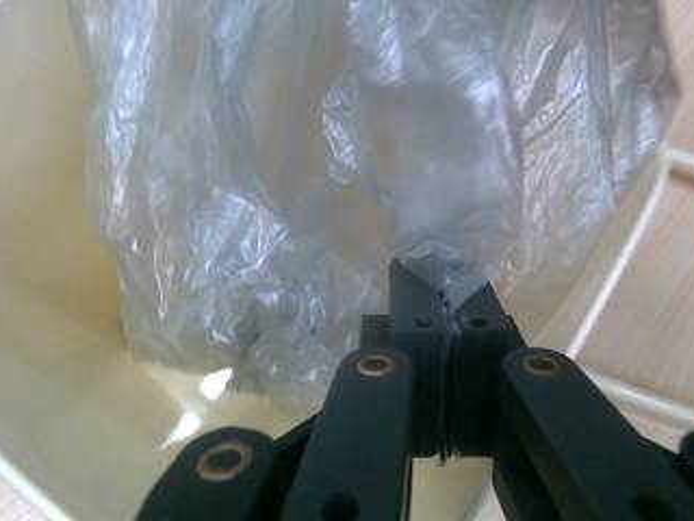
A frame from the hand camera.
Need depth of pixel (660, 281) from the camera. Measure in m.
0.261 m

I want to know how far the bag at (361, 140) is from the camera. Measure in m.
0.108 m

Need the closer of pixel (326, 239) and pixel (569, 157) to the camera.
pixel (569, 157)

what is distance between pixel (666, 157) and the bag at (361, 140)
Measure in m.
0.279 m

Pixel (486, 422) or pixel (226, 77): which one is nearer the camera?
pixel (486, 422)

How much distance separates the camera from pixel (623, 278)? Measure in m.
0.260 m

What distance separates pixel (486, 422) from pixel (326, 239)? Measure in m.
0.072 m

